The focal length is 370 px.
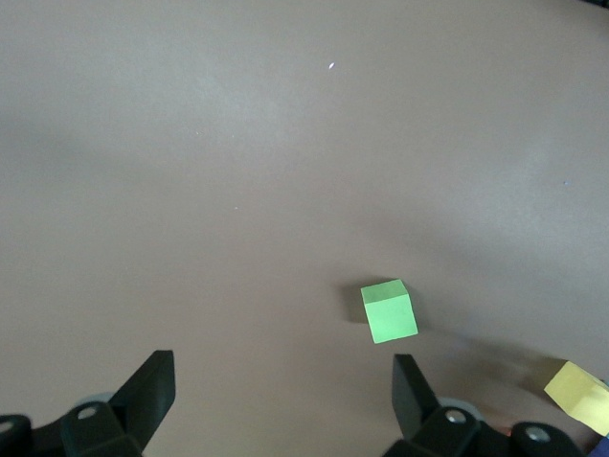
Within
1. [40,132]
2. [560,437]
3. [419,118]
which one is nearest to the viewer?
[560,437]

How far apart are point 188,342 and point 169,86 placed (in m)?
0.39

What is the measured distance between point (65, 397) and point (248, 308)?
0.36 meters

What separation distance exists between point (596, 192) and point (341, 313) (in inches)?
15.61

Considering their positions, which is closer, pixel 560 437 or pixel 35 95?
pixel 560 437

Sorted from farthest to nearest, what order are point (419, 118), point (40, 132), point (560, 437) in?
point (40, 132)
point (419, 118)
point (560, 437)

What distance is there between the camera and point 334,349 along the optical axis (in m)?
0.57

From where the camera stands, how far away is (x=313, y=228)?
21.32 inches

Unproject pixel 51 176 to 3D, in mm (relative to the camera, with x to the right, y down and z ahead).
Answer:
(-377, -77, 552)

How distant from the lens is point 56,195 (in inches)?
21.92

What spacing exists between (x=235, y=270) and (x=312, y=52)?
0.33 meters

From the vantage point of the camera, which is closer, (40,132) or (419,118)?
(419,118)

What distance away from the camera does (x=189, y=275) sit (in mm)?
566

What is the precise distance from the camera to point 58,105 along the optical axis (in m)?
0.53

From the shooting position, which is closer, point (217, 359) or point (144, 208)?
point (144, 208)

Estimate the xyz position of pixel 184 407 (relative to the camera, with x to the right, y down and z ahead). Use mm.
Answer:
(-199, 296, 607)

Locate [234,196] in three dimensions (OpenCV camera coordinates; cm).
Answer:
(-10.2, -4.6, 54.1)

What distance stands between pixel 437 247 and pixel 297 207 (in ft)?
0.69

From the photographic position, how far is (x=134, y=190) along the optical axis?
548 mm

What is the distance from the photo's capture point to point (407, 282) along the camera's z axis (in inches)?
21.54

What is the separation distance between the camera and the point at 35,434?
0.10 m

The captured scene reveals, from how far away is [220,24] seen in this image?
1.644 feet

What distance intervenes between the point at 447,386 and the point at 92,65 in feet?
2.32
